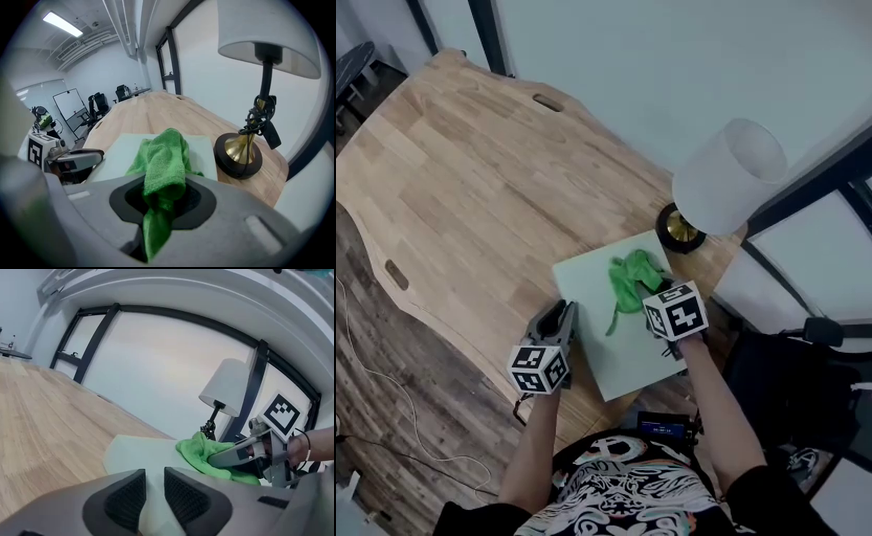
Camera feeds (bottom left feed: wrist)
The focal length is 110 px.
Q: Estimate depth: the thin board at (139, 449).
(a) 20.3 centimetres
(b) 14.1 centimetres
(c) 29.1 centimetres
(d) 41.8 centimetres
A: (b)
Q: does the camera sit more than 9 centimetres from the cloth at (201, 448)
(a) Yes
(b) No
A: (a)
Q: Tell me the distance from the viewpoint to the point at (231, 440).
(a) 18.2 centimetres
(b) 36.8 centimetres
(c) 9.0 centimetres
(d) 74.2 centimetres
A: (d)
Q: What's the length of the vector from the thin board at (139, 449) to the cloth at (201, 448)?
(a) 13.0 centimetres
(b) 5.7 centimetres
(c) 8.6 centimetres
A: (a)
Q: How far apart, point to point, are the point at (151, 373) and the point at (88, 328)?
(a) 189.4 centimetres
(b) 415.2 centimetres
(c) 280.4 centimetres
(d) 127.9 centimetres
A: (d)
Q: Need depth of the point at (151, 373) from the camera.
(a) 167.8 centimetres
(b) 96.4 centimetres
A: (b)
